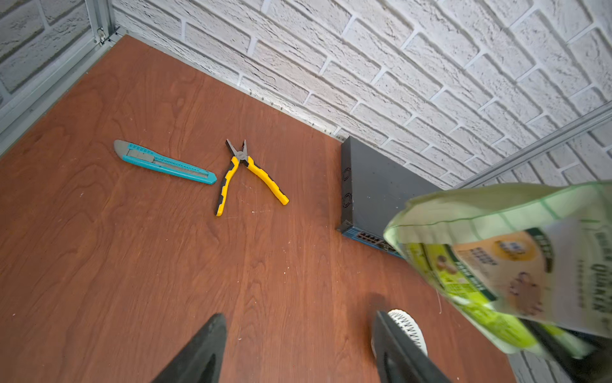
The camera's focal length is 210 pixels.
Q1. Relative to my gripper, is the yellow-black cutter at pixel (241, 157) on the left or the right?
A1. Left.

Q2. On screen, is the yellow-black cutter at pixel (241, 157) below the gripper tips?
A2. No.

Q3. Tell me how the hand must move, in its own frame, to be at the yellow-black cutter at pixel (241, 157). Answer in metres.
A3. Left by 0.122 metres, down by 0.041 metres, forward by 0.360 metres.

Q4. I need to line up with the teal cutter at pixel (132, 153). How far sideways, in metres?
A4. Left by 0.269 metres.

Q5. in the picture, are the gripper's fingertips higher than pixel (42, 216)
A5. No.

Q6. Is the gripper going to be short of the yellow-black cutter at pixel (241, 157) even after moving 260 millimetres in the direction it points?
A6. Yes.

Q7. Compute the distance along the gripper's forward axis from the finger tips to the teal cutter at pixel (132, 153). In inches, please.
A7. 10.7 inches.

